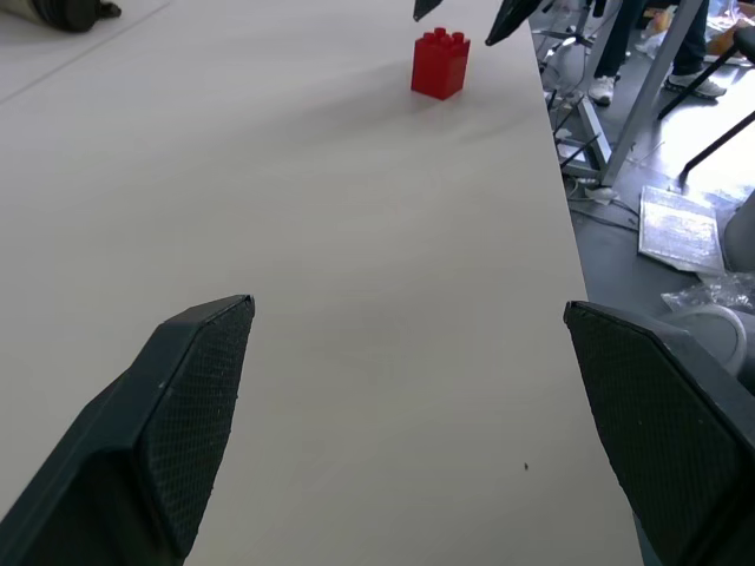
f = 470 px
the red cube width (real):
40 millimetres
